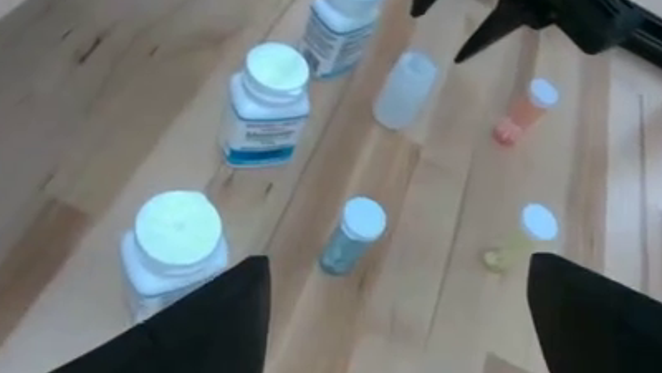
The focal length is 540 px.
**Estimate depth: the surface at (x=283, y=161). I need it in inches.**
15.3 inches

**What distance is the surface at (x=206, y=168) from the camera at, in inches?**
14.7 inches

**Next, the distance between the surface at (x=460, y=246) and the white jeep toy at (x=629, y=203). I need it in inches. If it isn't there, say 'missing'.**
missing

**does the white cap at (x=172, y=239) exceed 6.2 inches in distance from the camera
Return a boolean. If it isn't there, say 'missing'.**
true

